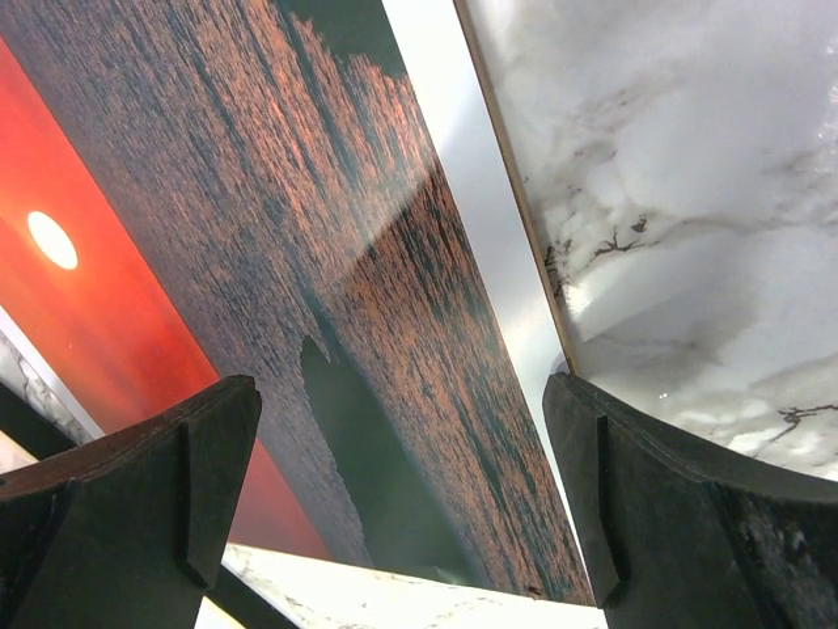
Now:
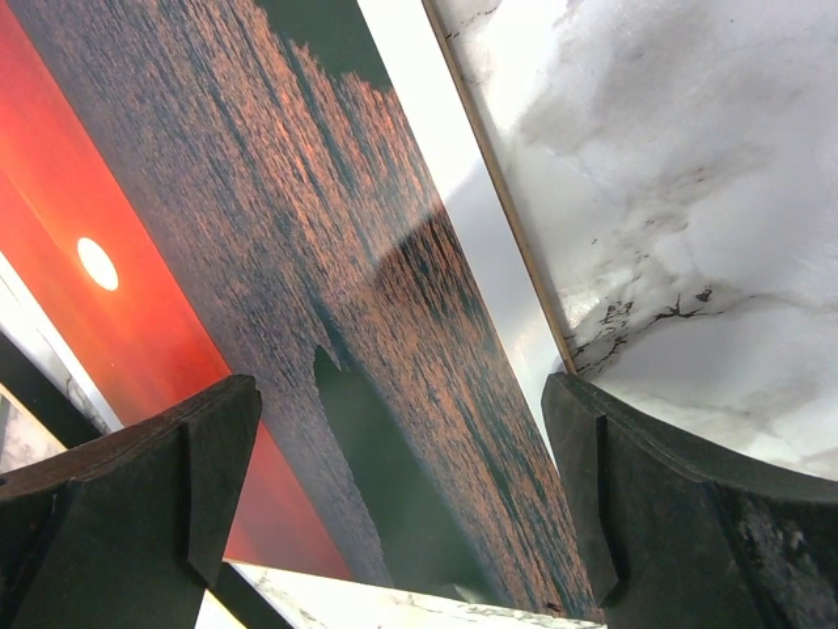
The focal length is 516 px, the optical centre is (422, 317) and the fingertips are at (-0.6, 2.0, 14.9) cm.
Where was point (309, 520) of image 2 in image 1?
[289, 505]
